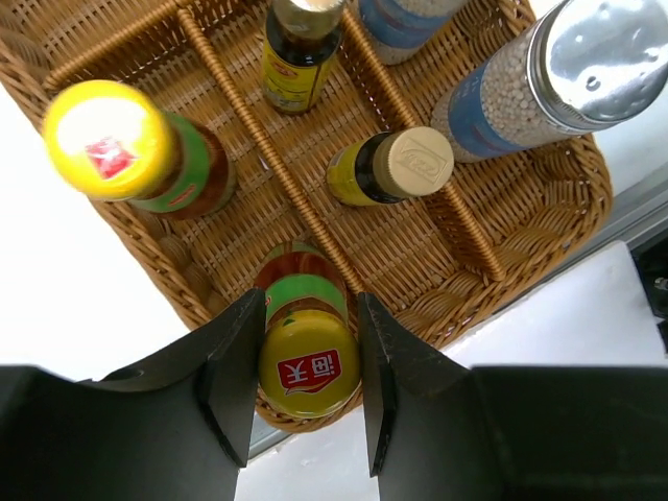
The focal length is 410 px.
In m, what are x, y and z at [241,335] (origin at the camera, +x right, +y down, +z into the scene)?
(-0.021, 0.021, 0.104)

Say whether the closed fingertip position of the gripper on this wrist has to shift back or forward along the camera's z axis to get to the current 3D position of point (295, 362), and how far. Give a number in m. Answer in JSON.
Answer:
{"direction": "back", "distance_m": 0.025}

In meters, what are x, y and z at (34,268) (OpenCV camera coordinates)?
(-0.213, 0.010, 0.296)

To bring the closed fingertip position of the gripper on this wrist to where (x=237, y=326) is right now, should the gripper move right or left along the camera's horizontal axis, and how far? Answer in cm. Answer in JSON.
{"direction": "left", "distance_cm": 1.8}

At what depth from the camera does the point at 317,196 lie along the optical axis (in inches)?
12.28

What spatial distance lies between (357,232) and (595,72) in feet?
0.603

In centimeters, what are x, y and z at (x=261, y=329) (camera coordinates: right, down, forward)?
(-2.1, 2.4, 13.1)

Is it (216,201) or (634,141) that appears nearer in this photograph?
(216,201)

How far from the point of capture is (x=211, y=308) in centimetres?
27.2

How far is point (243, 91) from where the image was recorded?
29.3 cm

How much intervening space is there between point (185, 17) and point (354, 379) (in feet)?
0.735

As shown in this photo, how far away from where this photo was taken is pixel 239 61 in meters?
0.290

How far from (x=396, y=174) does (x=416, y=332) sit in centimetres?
15.7

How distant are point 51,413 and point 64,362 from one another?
0.328 metres

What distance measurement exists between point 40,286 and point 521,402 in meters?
0.349

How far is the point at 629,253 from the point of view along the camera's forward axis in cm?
35.9

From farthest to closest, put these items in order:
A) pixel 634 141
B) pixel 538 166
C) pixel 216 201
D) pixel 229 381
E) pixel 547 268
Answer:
pixel 634 141 → pixel 538 166 → pixel 547 268 → pixel 216 201 → pixel 229 381

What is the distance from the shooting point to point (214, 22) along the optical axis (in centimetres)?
27.2

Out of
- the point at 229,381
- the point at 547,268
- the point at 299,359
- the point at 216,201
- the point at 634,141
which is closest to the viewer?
the point at 229,381

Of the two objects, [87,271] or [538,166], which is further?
[538,166]

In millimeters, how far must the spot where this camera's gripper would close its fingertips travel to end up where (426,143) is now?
77

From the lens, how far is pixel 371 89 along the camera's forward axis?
283 mm

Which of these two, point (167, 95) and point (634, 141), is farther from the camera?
point (634, 141)

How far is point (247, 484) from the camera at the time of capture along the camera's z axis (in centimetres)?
34.1

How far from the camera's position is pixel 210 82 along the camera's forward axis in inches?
11.43

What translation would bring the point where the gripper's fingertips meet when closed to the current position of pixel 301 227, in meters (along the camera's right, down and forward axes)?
(-0.014, -0.038, 0.164)

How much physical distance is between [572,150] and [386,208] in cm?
13.5
